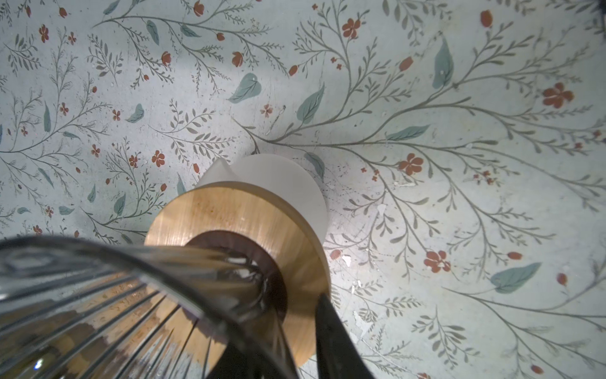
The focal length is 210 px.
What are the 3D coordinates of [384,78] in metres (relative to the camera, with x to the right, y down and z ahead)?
(0.069, -0.074, 0.159)

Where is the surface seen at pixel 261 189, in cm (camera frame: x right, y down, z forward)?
(-1.5, 0.2, 10.0)

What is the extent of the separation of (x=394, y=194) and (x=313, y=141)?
0.076m

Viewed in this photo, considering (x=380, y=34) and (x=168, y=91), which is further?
(x=168, y=91)

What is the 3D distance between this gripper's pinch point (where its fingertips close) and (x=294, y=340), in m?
0.019

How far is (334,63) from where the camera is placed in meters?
0.166

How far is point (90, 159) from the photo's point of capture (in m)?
0.256

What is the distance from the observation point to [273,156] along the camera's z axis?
191 mm

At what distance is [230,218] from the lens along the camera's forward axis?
96 millimetres

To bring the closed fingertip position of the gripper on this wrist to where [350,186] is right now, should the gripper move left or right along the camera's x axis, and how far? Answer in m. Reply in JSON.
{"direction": "right", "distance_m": 0.050}

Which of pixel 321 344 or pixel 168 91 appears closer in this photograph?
pixel 321 344

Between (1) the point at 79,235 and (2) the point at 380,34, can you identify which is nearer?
(2) the point at 380,34

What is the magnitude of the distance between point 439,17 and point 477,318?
21.2cm

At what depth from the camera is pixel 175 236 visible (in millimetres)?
104

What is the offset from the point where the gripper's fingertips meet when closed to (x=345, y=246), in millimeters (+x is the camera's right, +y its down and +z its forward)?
(48, 1, 93)

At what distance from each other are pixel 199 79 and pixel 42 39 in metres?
0.219

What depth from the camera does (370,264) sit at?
0.184m

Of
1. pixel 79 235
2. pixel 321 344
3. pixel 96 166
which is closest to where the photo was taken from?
pixel 321 344

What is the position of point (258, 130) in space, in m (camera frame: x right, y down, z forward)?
(-0.031, -0.046, 0.192)

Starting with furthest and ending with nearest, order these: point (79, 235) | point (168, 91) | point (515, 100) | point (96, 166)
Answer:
point (79, 235), point (96, 166), point (168, 91), point (515, 100)

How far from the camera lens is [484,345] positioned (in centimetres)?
16.9

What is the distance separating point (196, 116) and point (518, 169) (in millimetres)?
263

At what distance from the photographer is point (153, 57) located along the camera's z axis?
0.210m

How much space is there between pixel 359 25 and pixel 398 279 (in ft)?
0.628

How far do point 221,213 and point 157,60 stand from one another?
0.647ft

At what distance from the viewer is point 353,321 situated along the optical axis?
196 mm

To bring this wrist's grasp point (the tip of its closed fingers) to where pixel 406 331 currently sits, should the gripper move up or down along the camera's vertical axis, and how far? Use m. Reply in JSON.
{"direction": "down", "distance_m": 0.069}
